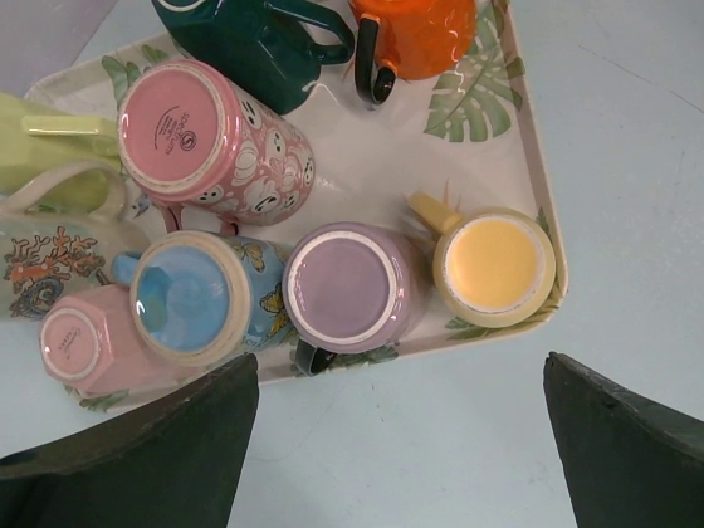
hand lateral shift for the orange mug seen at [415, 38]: 0.3 inches right.
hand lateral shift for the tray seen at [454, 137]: 1.5 inches right.
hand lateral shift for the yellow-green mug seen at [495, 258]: 2.0 inches right.
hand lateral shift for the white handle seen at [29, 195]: 10.4 inches left.
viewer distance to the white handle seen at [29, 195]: 13.6 inches.
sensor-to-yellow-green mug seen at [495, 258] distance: 10.7 inches.
